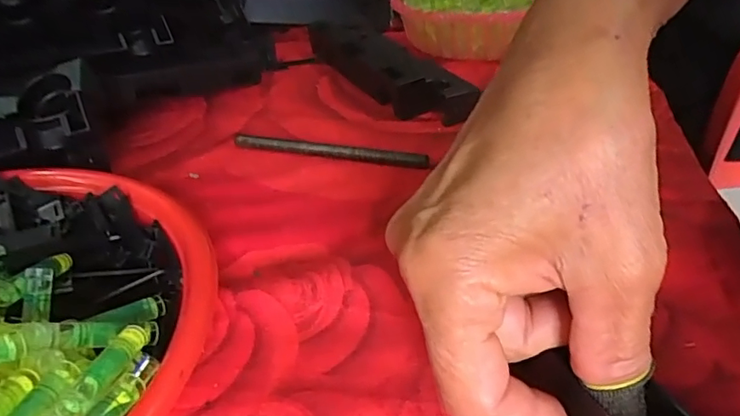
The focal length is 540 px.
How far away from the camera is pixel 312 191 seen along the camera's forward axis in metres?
0.327

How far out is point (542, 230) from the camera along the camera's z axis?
0.150m

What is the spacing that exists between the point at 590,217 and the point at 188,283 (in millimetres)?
167

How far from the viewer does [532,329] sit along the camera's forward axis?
0.179 metres

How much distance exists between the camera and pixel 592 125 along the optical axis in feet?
0.483

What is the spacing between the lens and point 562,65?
15.6cm

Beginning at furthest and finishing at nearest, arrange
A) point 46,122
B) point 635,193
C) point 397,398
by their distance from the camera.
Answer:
point 46,122 → point 397,398 → point 635,193

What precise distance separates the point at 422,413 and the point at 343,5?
0.494 metres

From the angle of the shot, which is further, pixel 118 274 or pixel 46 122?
pixel 46 122

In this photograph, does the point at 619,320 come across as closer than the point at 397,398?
Yes

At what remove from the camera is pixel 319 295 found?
24.5 centimetres

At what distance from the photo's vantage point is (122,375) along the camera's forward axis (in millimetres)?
186

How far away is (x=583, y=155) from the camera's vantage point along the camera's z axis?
147mm

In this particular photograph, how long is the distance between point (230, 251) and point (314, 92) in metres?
0.216

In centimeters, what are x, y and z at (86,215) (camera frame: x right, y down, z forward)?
(-14.3, 0.4, 27.4)

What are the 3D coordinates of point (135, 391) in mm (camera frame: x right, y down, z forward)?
(-79, 62, 182)

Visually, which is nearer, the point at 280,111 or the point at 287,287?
the point at 287,287

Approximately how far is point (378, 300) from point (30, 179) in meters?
0.208

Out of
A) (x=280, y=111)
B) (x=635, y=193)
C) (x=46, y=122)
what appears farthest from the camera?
(x=280, y=111)

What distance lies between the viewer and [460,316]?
151mm

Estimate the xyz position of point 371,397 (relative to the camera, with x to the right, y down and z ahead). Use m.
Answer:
(0.000, 0.071, 0.204)

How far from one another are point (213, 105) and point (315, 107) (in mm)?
88

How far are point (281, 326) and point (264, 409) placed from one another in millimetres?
42
